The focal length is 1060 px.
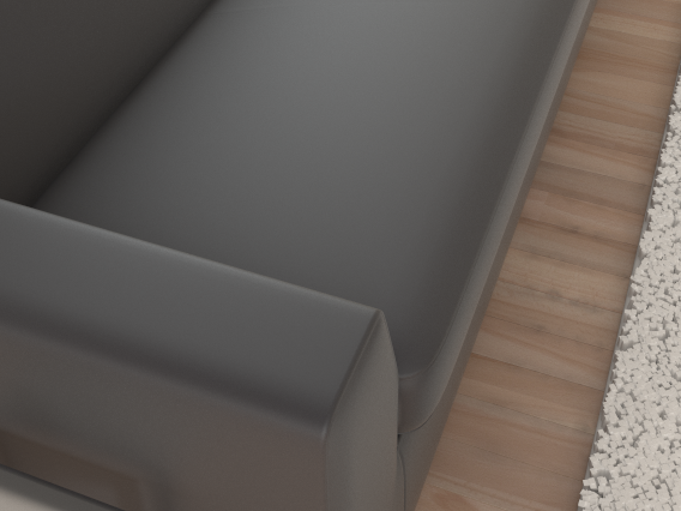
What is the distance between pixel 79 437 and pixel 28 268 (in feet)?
0.60

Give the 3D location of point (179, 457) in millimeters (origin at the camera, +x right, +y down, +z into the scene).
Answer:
(-158, 194, 1087)

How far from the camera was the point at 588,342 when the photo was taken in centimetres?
184

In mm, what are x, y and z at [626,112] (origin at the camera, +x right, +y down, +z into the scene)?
(617, -306, 2251)

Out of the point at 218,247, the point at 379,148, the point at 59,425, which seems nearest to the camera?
the point at 59,425

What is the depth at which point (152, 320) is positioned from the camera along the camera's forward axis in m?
1.04

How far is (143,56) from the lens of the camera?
5.14 ft

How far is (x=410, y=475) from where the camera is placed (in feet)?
4.62

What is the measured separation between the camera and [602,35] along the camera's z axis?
244 centimetres

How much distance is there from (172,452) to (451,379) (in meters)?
0.57

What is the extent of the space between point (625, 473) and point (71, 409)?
888 mm

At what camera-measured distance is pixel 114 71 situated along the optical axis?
1.51m

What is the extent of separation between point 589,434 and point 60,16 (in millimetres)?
1026

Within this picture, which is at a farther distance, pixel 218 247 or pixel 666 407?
pixel 666 407

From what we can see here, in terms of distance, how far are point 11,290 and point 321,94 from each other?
623 millimetres

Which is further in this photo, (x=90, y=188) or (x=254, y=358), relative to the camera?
(x=90, y=188)

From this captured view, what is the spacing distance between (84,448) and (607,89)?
1.54 metres

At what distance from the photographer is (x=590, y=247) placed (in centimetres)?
199

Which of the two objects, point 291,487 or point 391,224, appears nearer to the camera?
point 291,487

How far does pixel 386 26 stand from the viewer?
167 centimetres

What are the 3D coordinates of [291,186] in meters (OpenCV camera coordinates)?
(-0.07, -0.09, 1.42)

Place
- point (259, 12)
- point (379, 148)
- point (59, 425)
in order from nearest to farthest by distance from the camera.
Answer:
1. point (59, 425)
2. point (379, 148)
3. point (259, 12)

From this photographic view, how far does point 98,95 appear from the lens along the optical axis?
1489 millimetres
